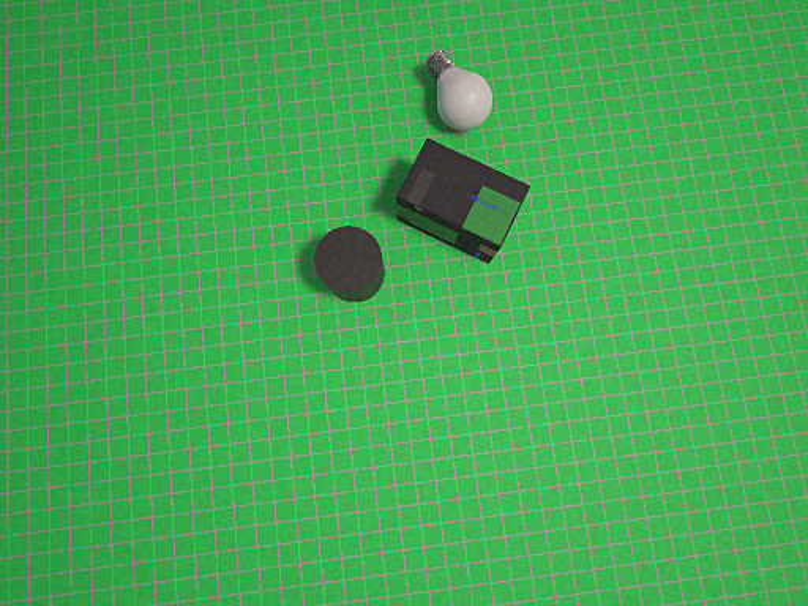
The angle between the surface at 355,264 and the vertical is 90 degrees.
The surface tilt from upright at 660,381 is 90 degrees.
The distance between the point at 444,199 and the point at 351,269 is 7.1 cm.
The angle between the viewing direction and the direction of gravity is 9 degrees.
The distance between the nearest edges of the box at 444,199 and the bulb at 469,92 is 3.0 cm.
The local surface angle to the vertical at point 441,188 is 90 degrees.
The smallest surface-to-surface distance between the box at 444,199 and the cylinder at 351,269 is 2.7 cm.
